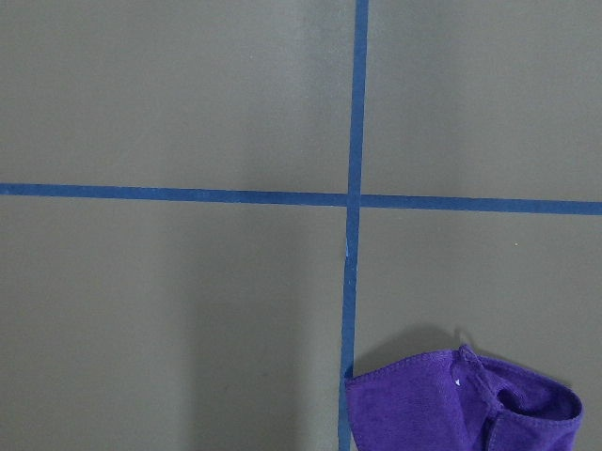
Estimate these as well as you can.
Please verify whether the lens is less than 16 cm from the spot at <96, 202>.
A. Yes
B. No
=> B
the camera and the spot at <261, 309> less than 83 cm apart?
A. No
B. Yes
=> B
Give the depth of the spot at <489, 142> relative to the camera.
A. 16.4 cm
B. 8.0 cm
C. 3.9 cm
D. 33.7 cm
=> D
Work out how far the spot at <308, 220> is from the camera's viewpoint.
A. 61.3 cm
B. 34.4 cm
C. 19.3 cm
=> B
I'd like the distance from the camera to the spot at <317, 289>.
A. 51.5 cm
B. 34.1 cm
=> B
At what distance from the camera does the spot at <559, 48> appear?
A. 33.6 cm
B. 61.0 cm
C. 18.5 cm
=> A
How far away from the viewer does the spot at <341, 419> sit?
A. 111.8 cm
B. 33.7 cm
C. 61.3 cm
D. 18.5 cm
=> B
